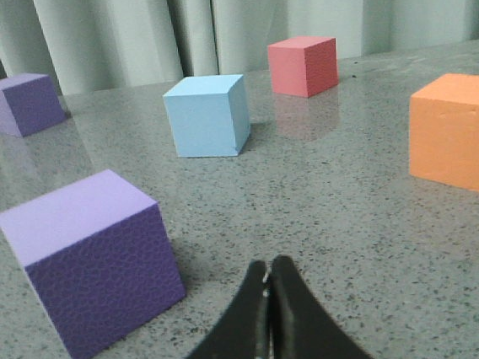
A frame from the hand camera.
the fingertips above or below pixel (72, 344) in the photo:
above
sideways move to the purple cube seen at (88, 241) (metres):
left 0.08
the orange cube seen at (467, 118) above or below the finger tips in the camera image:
above
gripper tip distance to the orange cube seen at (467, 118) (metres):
0.20
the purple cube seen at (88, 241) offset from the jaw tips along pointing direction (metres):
0.06
